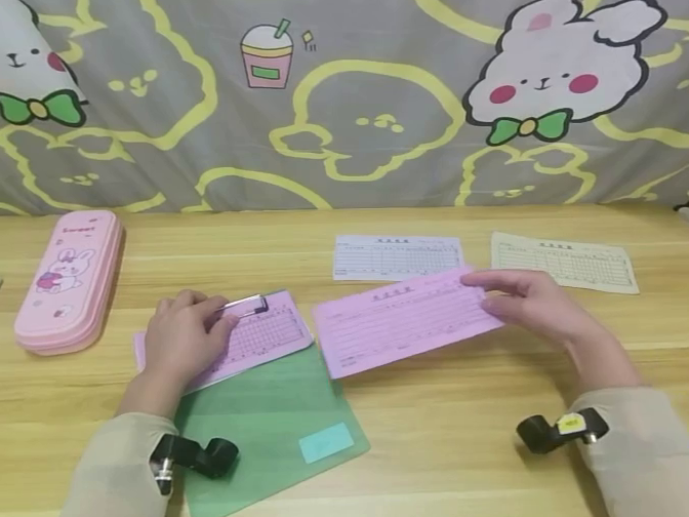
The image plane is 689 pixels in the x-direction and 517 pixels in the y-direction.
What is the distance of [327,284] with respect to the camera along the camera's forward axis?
577 millimetres

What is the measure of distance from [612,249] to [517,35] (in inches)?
12.63

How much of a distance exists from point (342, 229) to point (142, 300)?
0.878 ft

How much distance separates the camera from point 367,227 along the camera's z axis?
652mm

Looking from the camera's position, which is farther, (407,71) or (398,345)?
(407,71)

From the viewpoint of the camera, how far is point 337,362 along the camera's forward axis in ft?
1.45

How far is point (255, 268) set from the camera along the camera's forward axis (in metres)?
0.60

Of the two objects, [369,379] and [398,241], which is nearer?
[369,379]

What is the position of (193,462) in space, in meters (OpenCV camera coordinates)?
(-0.121, 0.181, 0.392)

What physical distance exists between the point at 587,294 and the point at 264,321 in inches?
14.76

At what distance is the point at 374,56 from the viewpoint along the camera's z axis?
0.51 metres

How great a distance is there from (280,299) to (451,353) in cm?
20.0

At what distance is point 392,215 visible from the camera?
671 mm

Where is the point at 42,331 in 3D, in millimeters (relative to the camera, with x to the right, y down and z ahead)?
(-296, 79, 480)

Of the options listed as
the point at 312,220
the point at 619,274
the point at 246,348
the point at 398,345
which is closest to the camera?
the point at 398,345

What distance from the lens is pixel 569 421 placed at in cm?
37.4

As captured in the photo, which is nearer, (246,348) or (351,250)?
(246,348)

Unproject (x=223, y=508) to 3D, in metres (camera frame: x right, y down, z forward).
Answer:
(-0.098, 0.223, 0.394)

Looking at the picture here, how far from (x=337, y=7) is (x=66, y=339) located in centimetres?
46.0

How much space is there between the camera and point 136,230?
25.89 inches

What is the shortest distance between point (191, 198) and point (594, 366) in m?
0.52

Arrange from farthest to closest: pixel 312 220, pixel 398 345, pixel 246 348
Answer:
pixel 312 220 > pixel 246 348 > pixel 398 345

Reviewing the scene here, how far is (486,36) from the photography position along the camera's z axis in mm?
488
